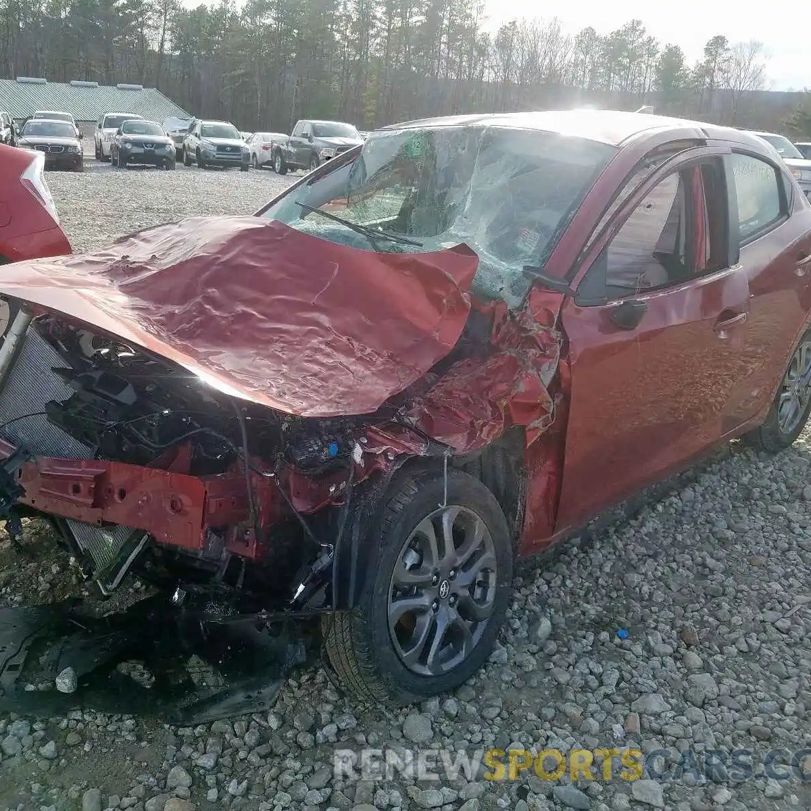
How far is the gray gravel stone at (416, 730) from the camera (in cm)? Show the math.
Edges: (402, 729), (432, 729)
True span ≈ 10.0 cm
Span in pixels = 432 - 402 = 30 px
Focal length ≈ 840 px
Distance = focal length · true span / span in pixels = 840 · 10.0 / 30 = 280.0 cm
